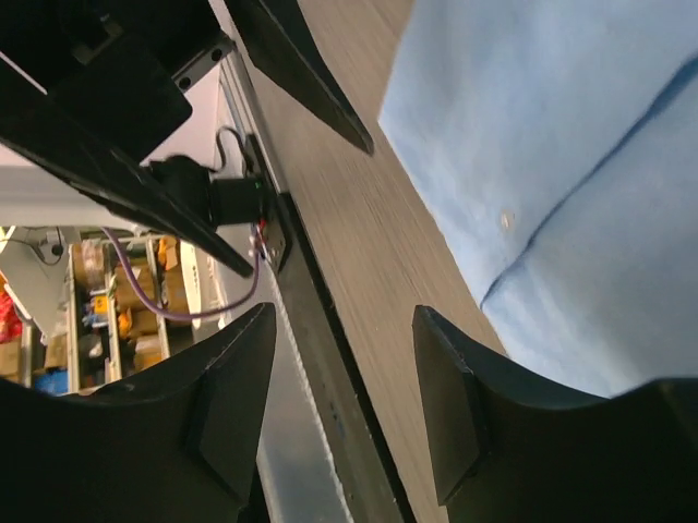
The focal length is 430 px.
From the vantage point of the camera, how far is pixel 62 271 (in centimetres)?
94.2

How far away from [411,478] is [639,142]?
0.927 feet

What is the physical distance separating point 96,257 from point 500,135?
4388 millimetres

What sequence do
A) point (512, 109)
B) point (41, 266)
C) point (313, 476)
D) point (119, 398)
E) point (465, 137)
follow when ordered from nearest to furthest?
point (119, 398) → point (512, 109) → point (465, 137) → point (313, 476) → point (41, 266)

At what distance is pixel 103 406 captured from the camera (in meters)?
0.046

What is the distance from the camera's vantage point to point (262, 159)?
561 millimetres

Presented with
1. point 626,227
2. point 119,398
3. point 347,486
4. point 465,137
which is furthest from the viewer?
point 347,486

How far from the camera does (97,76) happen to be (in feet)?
0.517

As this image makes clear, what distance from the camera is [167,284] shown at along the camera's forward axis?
3.712 m

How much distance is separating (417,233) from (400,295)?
0.051 meters

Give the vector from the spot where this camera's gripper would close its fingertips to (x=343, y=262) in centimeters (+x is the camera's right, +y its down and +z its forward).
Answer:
(-0.4, -1.7, 23.7)

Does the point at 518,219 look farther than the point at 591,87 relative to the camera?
Yes

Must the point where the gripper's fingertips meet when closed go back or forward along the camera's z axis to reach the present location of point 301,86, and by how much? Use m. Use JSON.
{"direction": "forward", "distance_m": 0.031}

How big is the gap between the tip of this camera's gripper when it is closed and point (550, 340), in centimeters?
9.1

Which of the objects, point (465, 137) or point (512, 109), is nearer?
point (512, 109)

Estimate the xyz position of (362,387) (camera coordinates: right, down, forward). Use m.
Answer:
(0.011, 0.115, 0.389)

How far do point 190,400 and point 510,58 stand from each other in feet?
0.575

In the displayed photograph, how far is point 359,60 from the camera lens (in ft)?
1.039

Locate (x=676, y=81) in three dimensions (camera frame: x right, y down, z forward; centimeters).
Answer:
(9.3, -5.2, 12.1)

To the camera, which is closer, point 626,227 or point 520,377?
point 520,377

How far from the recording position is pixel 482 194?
0.646 ft

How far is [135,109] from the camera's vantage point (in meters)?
0.178

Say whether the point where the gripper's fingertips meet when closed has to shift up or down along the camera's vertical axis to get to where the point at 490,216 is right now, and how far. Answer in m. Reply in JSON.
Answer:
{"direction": "up", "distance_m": 0.038}

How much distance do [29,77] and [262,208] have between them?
0.393m

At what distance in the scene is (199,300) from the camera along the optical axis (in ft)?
4.045

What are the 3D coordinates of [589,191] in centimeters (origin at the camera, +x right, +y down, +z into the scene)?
(8.4, -2.5, 14.9)

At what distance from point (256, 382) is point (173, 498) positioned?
4.7 cm
